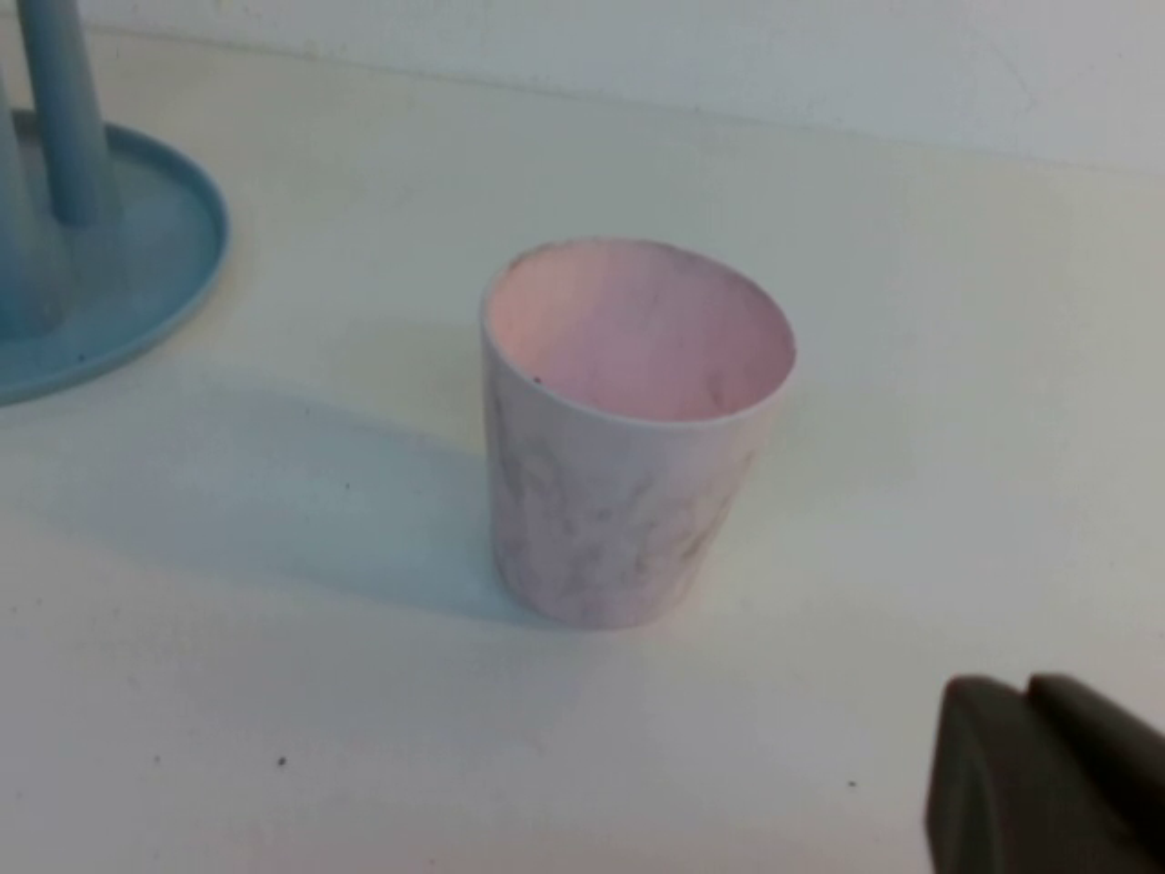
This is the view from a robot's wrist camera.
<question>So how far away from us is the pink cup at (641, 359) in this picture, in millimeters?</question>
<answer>314 millimeters, roughly.</answer>
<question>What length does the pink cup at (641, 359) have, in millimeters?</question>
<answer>102 millimeters.</answer>
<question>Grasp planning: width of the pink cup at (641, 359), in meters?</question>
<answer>Roughly 0.067 meters.</answer>
